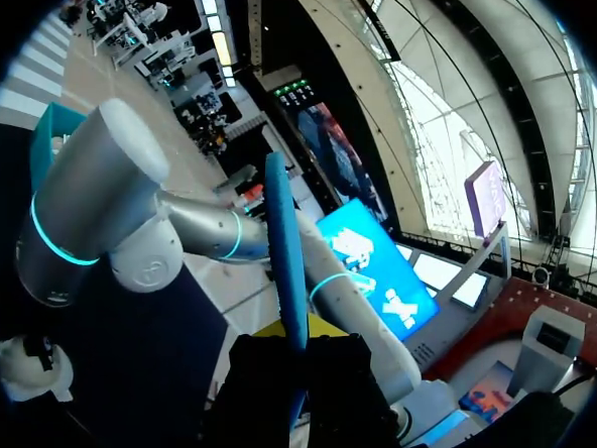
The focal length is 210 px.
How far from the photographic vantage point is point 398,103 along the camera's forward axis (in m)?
5.524

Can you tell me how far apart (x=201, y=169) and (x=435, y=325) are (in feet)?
20.257

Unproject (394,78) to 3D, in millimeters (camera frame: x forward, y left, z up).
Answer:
(4994, -2934, 4567)

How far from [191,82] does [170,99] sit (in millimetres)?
828

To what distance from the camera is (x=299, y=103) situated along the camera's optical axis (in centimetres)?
678.4

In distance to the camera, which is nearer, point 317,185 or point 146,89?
point 146,89

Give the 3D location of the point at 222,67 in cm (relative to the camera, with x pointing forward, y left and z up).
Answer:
(547.0, 260.4, 534.4)

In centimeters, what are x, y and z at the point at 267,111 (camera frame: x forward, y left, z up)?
(696.8, 113.3, 410.0)

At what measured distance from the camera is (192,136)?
597.7 cm

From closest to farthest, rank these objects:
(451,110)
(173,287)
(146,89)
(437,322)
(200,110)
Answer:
(173,287) → (437,322) → (146,89) → (451,110) → (200,110)

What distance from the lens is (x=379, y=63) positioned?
498.4 centimetres

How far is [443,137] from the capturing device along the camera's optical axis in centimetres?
446.4

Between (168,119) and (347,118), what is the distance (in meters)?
5.672

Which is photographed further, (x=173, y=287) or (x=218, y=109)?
(x=218, y=109)

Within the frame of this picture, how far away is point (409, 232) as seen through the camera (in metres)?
6.350

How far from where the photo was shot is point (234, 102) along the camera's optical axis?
6.684m

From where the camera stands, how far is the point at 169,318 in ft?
1.871

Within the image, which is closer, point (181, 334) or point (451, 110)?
point (181, 334)

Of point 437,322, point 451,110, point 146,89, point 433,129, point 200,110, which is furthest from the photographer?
point 200,110

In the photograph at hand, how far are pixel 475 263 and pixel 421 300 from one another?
99.0cm

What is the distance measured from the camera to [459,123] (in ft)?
12.382

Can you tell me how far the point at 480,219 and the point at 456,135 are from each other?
404.9 centimetres

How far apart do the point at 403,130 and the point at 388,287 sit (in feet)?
20.545
